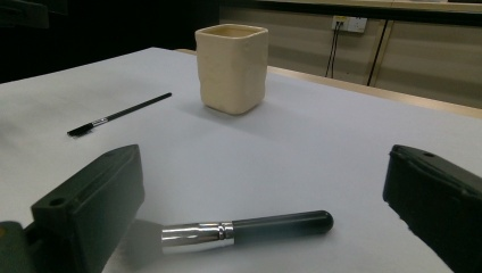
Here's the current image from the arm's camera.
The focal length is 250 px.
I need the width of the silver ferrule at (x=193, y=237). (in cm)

1.8 cm.

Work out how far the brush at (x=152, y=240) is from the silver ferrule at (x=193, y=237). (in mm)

38 mm.

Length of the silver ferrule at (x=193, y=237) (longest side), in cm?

5.1 cm.

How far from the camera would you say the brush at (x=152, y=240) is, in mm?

190 mm.

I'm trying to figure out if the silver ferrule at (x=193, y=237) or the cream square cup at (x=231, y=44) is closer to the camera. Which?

The silver ferrule.

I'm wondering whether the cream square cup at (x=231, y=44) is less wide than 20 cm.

Yes.

